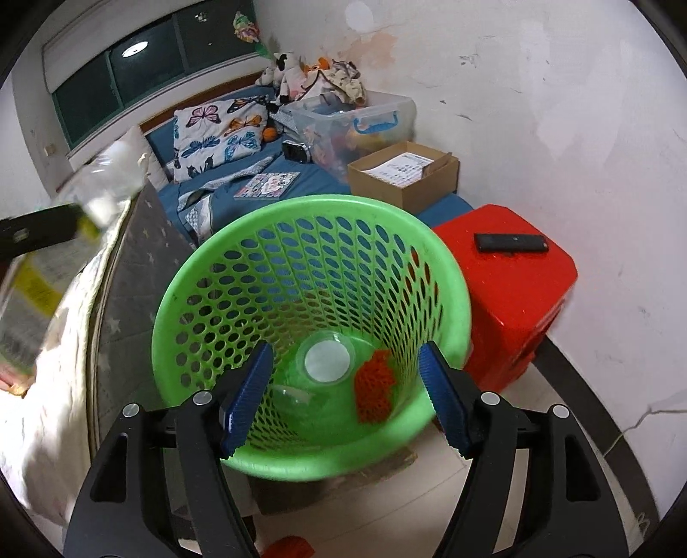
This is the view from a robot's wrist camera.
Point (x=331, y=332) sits 42.8 cm from the camera.
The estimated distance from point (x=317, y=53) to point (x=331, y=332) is 136.2 cm.
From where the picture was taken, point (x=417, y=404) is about 13.3 cm away.
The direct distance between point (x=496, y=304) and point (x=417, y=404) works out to 30.0 cm.
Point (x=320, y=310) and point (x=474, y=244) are 30.1 cm apart.
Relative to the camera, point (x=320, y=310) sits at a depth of 39.5 cm.
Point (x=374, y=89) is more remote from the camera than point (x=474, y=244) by 37.2 cm.
